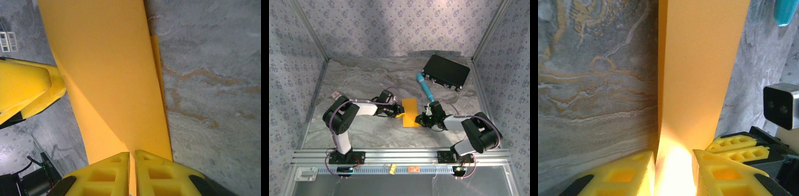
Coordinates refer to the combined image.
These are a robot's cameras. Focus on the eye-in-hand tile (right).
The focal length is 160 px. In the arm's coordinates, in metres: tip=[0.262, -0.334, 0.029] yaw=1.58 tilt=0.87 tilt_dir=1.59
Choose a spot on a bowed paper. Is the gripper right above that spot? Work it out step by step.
Bowed paper: pixel (697, 61)
Going straight down, the gripper lands at: (657, 148)
Offset right in the picture ~ 0.034 m
Offset up in the picture ~ 0.050 m
Picture right, in the arm's axes = (cos(yaw), sin(yaw)) = (cos(1.58), sin(1.58)) = (-0.009, 1.000)
Picture up, in the arm's axes = (-sin(yaw), cos(yaw)) = (-1.000, -0.009)
Move = offset right * picture right + offset up * picture up = 0.034 * (-0.009, 1.000) + 0.050 * (-1.000, -0.009) = (-0.050, 0.034) m
Target = tip + move = (0.262, -0.334) + (-0.050, 0.034) = (0.212, -0.300) m
Length of the move = sqrt((-0.050)**2 + 0.034**2) = 0.060 m
Lined up (within 0.02 m)? 0.060 >= 0.02, so no
